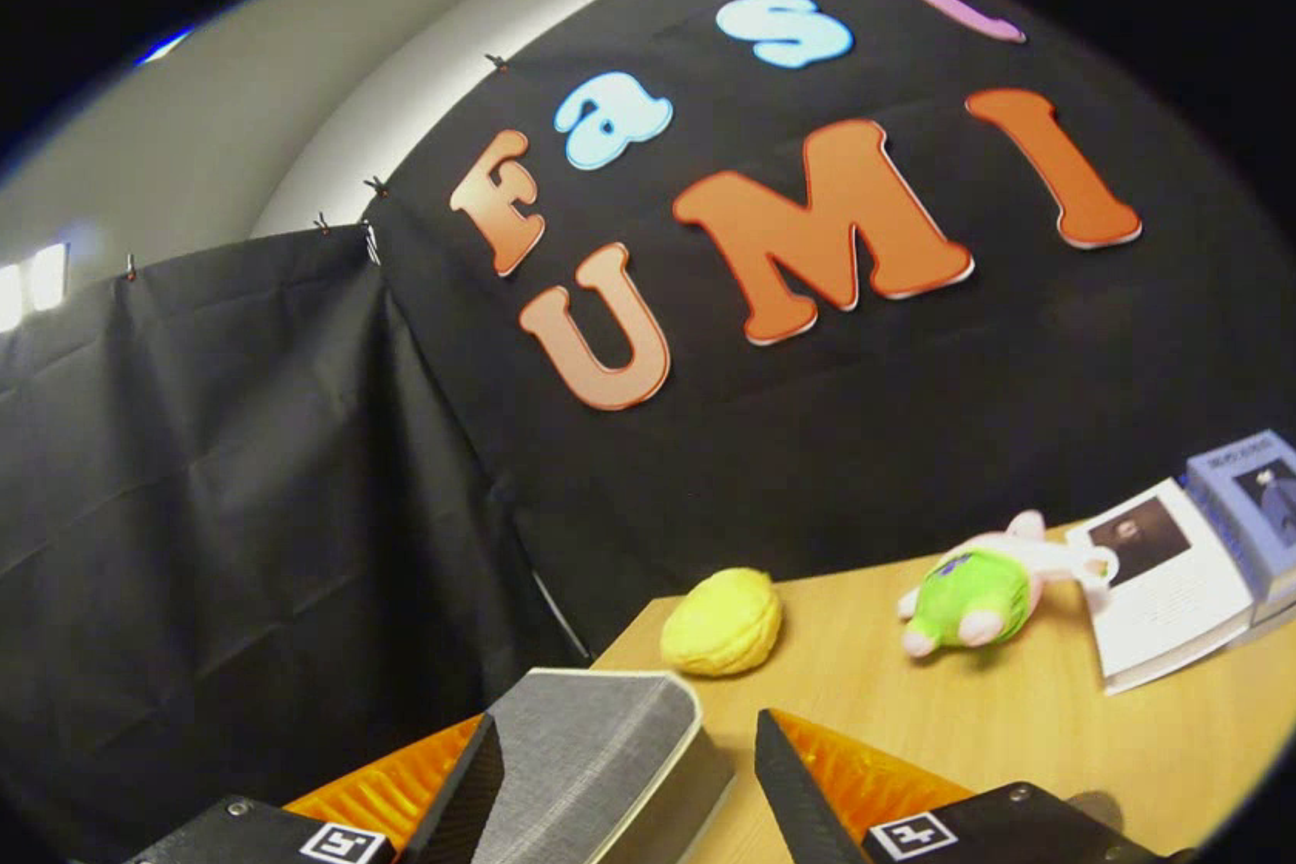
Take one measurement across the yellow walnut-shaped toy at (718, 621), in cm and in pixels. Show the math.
Real size ≈ 14.6 cm
Edges: (665, 621), (779, 621)
Size in the image = 779 − 665 = 114 px
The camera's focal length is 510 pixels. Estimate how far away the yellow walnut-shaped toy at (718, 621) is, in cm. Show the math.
Distance from the camera = focal length × real size / size in the image = 510 × 14.6 / 114 = 65.3 cm
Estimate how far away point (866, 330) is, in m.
0.627
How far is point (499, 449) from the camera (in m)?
1.177
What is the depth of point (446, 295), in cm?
107.0
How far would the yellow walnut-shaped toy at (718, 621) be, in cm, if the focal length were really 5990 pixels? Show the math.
Distance from the camera = focal length × real size / size in the image = 5990 × 14.6 / 114 = 767.1 cm
